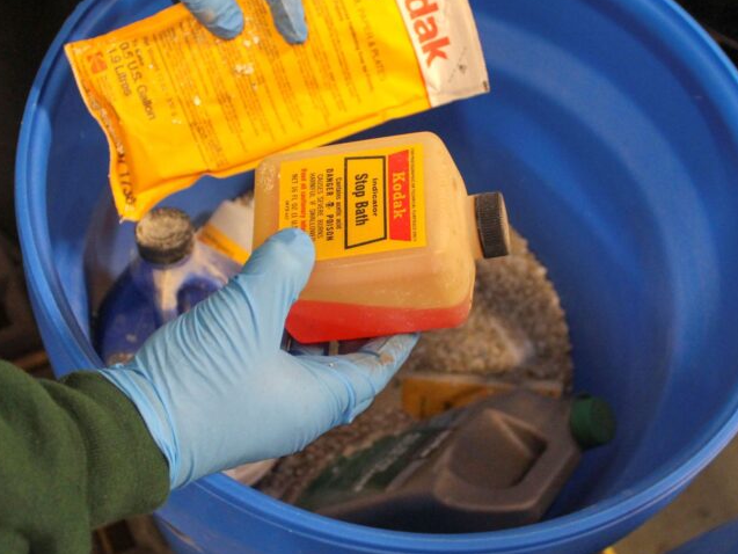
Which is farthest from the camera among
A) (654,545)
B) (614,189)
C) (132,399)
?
(654,545)

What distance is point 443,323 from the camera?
0.54 meters

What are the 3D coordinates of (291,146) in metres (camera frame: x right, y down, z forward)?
(-0.06, -0.10, 0.66)

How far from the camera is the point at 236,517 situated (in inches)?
20.2

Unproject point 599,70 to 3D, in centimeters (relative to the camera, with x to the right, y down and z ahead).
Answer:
(19, -17, 73)

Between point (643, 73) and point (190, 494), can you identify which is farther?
point (643, 73)

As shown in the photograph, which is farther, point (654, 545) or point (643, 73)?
point (654, 545)

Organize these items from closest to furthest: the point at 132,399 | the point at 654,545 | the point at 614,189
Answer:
the point at 132,399
the point at 614,189
the point at 654,545

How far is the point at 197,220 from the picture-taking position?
84cm

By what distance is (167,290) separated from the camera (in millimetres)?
726

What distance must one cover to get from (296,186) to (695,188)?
337 millimetres

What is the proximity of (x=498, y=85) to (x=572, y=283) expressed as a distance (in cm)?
22

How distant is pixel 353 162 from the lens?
0.54m

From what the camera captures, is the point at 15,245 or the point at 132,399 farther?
the point at 15,245

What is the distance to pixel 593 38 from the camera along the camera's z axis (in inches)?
28.1

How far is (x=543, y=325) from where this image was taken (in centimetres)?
89

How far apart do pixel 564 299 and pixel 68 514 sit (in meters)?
0.61

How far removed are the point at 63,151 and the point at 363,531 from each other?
1.15 feet

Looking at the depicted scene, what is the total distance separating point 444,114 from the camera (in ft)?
2.68

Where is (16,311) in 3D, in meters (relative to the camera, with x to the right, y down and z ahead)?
(-0.39, 0.04, 1.00)

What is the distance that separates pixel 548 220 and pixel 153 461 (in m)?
0.52

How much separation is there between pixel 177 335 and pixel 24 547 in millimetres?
163

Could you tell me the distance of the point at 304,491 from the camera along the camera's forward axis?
0.76 m
